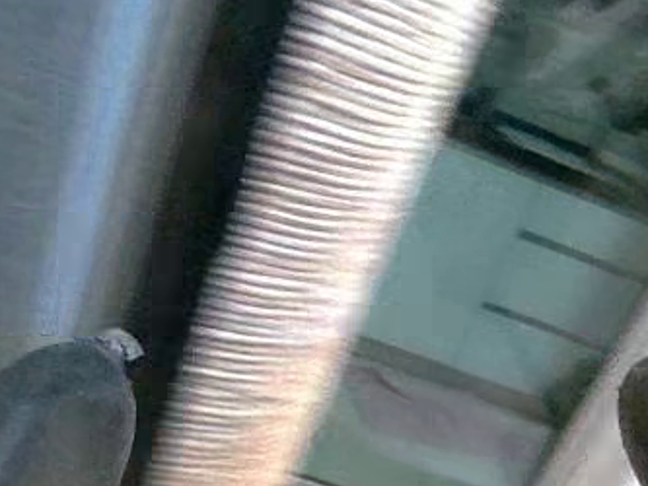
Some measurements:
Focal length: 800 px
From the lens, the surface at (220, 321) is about 11.3 centimeters away.
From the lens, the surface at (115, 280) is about 10.7 centimeters away.
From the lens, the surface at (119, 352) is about 10.4 centimeters away.
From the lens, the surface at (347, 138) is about 10.8 centimeters away.
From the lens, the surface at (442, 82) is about 11.7 centimeters away.
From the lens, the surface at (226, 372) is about 11.6 centimeters away.
